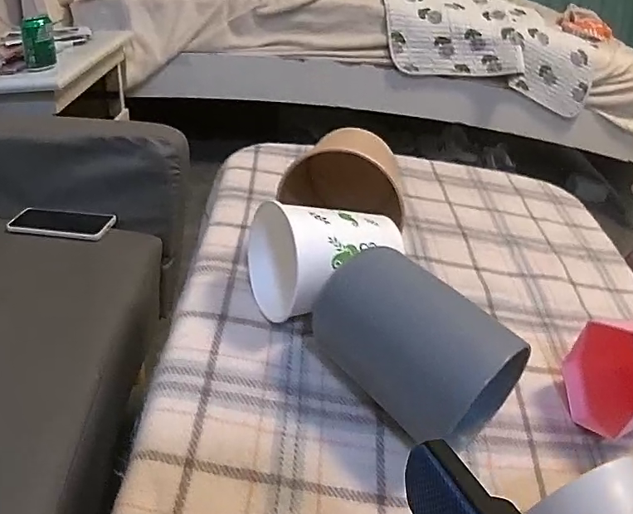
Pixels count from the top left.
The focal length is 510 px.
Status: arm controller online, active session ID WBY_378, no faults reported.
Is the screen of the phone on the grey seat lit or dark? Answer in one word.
Dark
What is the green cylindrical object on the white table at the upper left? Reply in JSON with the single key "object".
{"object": "drink can"}
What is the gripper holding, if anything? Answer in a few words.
Nothing
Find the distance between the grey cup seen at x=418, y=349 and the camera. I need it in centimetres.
Around 22.6cm.
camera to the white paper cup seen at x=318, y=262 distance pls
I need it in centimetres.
Around 27.8cm.
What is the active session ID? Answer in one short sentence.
The active session ID is WBY_378.
